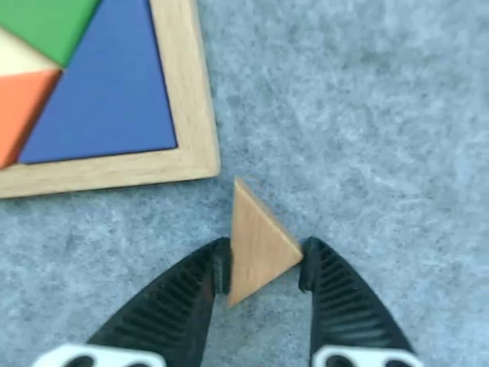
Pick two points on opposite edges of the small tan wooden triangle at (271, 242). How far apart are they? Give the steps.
Real size ≈ 2.4 cm
Endpoints: (230, 241), (298, 244)
Size in pixels = √((298 - 230)² + (244 - 241)²) = 68 px
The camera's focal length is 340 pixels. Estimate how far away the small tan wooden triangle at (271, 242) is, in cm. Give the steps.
Distance = focal length · real size / size in pixels = 340 · 2.4 / 68 = 12.0 cm
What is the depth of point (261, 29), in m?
0.105
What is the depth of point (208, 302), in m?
0.106
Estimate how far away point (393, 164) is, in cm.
11.8
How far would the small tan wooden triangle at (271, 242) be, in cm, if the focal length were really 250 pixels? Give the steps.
Distance = focal length · real size / size in pixels = 250 · 2.4 / 68 = 8.8 cm
